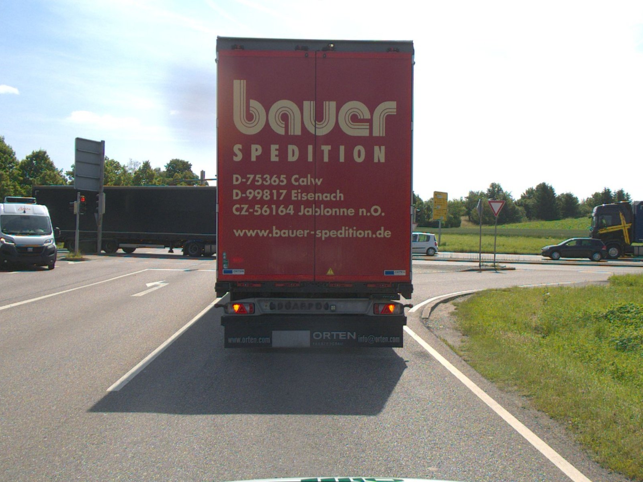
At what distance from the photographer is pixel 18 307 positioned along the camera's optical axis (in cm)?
1318

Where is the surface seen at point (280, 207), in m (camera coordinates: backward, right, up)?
(-8.49, -0.53, 0.42)

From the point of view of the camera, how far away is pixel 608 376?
7865 millimetres

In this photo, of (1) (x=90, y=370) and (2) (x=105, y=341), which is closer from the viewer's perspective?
(1) (x=90, y=370)

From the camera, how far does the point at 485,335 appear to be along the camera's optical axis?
33.8 feet

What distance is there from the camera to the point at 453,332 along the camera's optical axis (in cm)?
1116

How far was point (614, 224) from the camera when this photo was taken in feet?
153

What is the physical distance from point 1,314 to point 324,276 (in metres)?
7.04

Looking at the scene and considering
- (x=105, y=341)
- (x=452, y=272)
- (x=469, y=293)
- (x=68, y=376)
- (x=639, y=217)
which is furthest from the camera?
(x=639, y=217)

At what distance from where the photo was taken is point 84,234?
4012 centimetres

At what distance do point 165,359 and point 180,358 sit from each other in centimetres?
18

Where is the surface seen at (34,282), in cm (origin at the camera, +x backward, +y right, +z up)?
(-1933, -857, -117)

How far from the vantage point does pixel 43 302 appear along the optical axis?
1377 centimetres

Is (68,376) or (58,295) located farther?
(58,295)

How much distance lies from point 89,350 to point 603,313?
1008 centimetres

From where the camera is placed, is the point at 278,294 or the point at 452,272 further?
the point at 452,272

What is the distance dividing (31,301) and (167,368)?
25.7ft

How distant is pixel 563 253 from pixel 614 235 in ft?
18.4

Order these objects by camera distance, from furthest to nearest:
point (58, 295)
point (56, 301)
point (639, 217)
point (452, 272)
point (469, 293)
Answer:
point (639, 217)
point (452, 272)
point (469, 293)
point (58, 295)
point (56, 301)

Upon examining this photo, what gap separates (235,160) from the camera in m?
8.27

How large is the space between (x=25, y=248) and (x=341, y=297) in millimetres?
17546

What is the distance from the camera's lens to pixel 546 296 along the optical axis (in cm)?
1631

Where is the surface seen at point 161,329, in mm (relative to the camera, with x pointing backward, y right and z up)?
(-10518, -2589, -1362)
